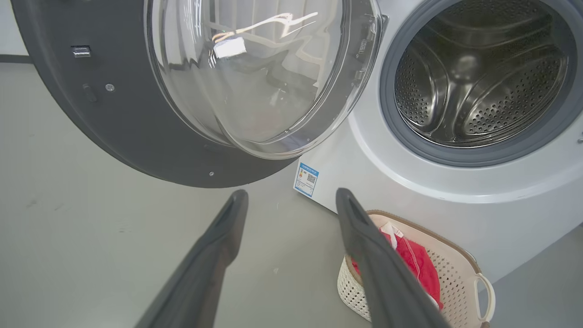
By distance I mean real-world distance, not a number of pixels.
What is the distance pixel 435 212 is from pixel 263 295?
0.471 meters

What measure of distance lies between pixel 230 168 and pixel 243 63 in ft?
0.573

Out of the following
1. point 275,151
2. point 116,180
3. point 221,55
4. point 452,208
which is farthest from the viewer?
point 116,180

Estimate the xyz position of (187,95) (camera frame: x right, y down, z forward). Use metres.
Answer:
(-0.120, -0.091, 0.247)

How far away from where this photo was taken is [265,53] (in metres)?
0.288

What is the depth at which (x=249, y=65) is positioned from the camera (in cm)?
28.4

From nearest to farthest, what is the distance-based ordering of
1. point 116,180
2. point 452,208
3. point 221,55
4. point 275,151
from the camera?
point 221,55
point 275,151
point 452,208
point 116,180

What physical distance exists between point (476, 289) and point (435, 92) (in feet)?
2.014

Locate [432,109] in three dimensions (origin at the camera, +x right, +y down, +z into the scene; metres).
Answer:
(0.497, -0.241, 0.785)

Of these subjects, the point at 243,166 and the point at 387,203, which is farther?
the point at 387,203

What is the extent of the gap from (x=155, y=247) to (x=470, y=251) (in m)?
0.816

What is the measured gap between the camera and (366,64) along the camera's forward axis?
1.513 feet

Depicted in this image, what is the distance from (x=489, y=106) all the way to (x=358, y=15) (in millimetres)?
600

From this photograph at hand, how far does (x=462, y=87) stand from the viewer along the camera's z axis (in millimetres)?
702

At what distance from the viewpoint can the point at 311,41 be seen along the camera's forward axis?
327mm

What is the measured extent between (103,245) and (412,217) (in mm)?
820

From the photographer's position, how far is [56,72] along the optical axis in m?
0.178

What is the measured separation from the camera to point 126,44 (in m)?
0.201

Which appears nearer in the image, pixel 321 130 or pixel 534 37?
pixel 321 130

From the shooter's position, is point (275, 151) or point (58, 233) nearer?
point (275, 151)

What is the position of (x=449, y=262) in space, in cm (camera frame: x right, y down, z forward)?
(40.5, 22.4, 56.8)

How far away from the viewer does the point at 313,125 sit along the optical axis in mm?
415

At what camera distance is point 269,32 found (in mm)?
272
